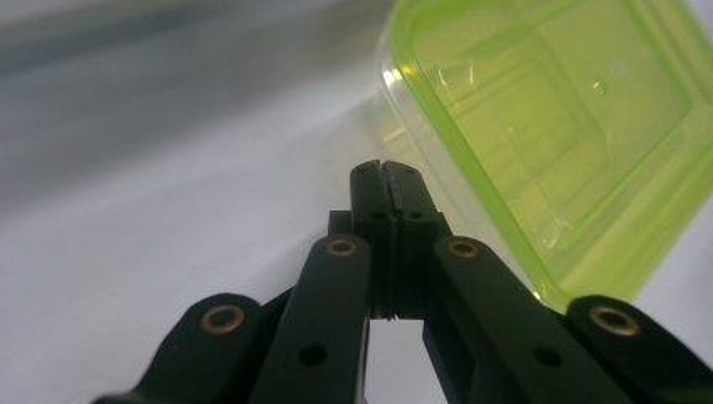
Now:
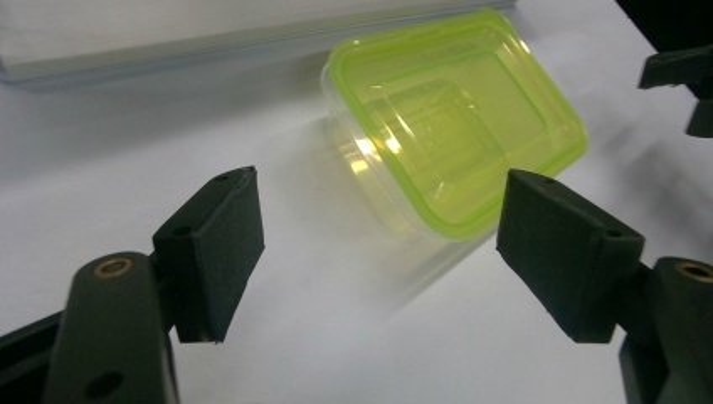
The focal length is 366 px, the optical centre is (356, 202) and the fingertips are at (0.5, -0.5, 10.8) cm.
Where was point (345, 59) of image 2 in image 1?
[414, 22]
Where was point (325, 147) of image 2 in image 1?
[371, 147]
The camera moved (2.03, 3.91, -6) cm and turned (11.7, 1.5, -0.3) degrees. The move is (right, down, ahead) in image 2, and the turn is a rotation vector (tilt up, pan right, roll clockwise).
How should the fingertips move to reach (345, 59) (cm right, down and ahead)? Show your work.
Match in image 1: (414, 22)
Lens distortion: small
Corrected for the turn = (414, 22) rotated by (-11.7, -1.5, 0.3) degrees = (401, 108)
Shift in x = 401 - 345 = 56 px
Pixels from centre = 401 - 356 = 45 px
Depth = (focal length * move right - pixels from centre * move ahead) / shift = (366 * 2.03 - 45 * (-6)) / 56 = (742.98 - (-270)) / 56 = 1012.98 / 56 = 18.1 cm
Right of the camera = (x - centre x) * depth / focal length = (345 - 356) * 18.1 / 366 = -0.5 cm
Down from the camera = (y - centre y) * depth / focal length = (59 - 202) * 18.1 / 366 = -7.1 cm
Offset = (right, down, depth) - fingertips = (-0.5, -7.1, 18.1) - (0.5, -0.5, 10.8) = (-1.0, -6.6, 7.3) cm
Would closing now pinch that exact spot? no
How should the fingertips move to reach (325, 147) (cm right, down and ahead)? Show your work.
Match in image 1: (371, 147)
Lens distortion: small
Corrected for the turn = (371, 147) rotated by (-11.7, -1.5, 0.3) degrees = (361, 222)
Shift in y = 222 - 147 = 75 px
Pixels from centre = 222 - 202 = 20 px
Depth = (focal length * move down - pixels from centre * move ahead) / shift = (366 * 3.91 - 20 * (-6)) / 75 = (1431.06 - (-120)) / 75 = 1551.06 / 75 = 20.7 cm
Right of the camera = (x - centre x) * depth / focal length = (325 - 356) * 20.7 / 366 = -1.8 cm
Down from the camera = (y - centre y) * depth / focal length = (147 - 202) * 20.7 / 366 = -3.1 cm
Offset = (right, down, depth) - fingertips = (-1.8, -3.1, 20.7) - (0.5, -0.5, 10.8) = (-2.3, -2.6, 9.9) cm
Would closing now pinch that exact spot? no
